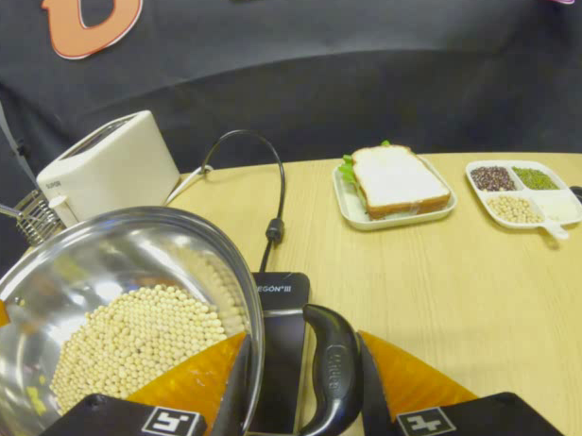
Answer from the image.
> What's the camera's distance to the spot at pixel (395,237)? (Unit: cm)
33.4 cm
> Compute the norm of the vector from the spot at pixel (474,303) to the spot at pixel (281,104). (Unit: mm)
512 mm
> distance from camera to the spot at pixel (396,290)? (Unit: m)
0.274 m
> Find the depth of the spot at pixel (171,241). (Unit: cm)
23.6 cm
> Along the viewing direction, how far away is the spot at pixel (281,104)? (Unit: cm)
56.2 cm
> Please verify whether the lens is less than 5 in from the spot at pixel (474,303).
no
